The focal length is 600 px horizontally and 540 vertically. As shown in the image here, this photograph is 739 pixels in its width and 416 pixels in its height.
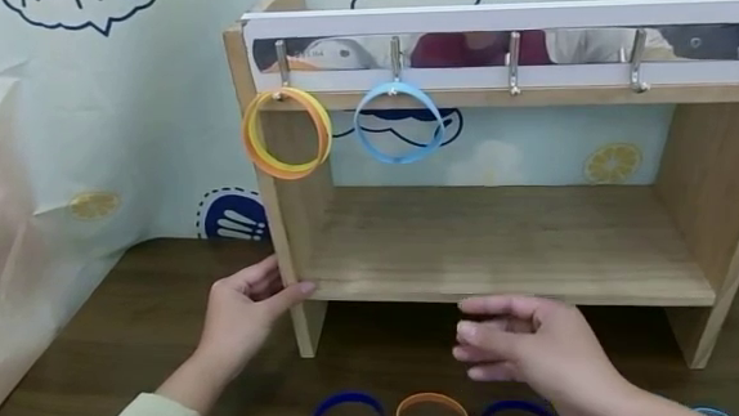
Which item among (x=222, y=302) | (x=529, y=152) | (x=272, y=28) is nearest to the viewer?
(x=272, y=28)

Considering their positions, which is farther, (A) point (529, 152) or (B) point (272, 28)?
(A) point (529, 152)

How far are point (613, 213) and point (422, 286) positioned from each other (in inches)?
9.57

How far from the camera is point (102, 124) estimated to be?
668mm

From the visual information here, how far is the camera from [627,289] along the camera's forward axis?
0.540 meters

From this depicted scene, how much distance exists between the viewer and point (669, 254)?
0.582 metres

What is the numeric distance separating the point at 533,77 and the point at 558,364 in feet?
0.696

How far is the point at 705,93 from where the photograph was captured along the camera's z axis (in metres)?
0.409

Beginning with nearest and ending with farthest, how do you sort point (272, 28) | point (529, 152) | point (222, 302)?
point (272, 28) → point (222, 302) → point (529, 152)

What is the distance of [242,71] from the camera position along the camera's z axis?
435 millimetres

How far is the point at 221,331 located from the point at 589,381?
29.9 centimetres

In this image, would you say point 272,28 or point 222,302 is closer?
point 272,28

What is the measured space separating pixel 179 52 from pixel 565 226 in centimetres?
44.6

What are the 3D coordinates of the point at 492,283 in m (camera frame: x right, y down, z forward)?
(0.115, 0.078, 0.561)

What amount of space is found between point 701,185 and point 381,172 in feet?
1.103

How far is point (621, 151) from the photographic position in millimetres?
673

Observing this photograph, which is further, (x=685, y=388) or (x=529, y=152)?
(x=529, y=152)

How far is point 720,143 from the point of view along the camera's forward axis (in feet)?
1.695

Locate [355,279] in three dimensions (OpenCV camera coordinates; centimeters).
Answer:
(-1.3, 7.6, 57.5)

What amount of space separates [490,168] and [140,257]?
1.584 ft

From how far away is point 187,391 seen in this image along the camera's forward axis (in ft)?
1.552

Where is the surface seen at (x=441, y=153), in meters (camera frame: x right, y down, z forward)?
(0.084, -0.069, 0.698)

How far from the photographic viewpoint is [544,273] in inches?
22.31
